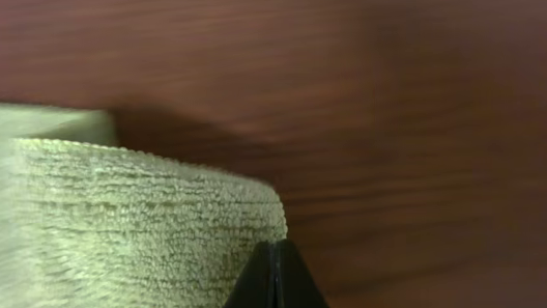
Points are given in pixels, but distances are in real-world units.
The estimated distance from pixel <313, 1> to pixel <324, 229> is 4.1 inches.
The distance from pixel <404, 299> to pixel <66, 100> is 6.4 inches.
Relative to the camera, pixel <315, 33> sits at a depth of 6.0 inches.
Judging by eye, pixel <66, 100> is 5.8 inches from the camera.
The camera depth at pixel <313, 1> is 6.1 inches.
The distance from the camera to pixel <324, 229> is 5.3 inches.
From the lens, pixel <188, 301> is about 4.9 inches away.
